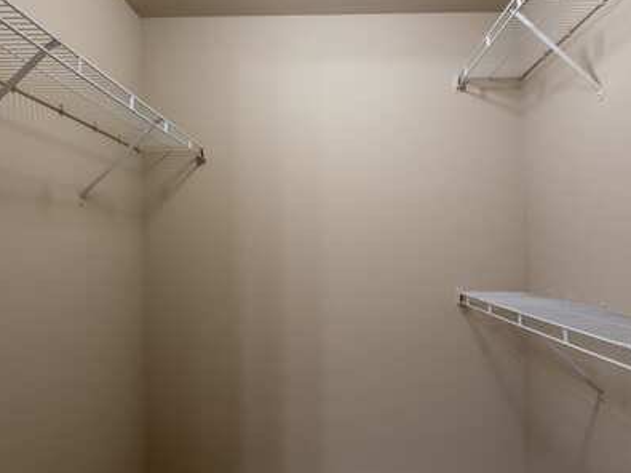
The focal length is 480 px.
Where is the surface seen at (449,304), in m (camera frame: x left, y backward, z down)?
(-0.62, -2.17, 0.31)

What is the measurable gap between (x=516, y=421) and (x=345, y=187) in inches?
52.3

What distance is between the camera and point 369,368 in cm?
218

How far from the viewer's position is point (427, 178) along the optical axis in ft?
7.18

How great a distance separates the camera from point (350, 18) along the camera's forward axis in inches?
87.0

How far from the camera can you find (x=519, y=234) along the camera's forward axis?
2168 mm

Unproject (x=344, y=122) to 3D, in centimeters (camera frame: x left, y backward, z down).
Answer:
(-13, -220, -52)

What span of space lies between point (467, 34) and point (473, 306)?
4.06 ft

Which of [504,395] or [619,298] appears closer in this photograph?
[619,298]

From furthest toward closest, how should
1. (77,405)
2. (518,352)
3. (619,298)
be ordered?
(518,352) > (77,405) > (619,298)

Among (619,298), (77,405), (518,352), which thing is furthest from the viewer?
(518,352)

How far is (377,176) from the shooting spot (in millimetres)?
2195

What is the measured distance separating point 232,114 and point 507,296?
4.80 feet

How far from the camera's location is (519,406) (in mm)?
2151

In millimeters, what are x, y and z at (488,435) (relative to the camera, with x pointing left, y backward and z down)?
(-793, -2153, 914)

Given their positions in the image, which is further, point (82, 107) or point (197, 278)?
point (197, 278)

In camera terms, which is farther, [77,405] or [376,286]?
[376,286]

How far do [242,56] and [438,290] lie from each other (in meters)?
1.40

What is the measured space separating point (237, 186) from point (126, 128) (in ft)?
1.71

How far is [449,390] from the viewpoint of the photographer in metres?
2.16

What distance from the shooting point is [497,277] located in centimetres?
217

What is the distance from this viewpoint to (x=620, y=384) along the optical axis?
4.60 feet

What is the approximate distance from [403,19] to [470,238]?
105cm
